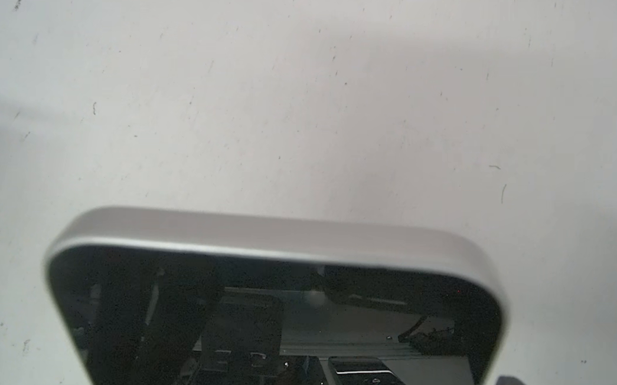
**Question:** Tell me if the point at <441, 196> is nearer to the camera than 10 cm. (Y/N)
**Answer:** N

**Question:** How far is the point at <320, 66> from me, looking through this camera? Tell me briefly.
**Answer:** Roughly 25.0 cm.

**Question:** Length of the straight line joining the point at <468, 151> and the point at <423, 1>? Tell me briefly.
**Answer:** My estimate is 10.4 cm.

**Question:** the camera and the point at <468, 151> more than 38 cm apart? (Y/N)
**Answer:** N

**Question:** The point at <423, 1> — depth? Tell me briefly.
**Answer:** Around 26.9 cm.

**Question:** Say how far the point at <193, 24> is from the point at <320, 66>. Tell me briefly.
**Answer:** Best guess: 9.1 cm.

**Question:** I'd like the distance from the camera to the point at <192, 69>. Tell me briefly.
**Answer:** 24.7 cm, roughly.

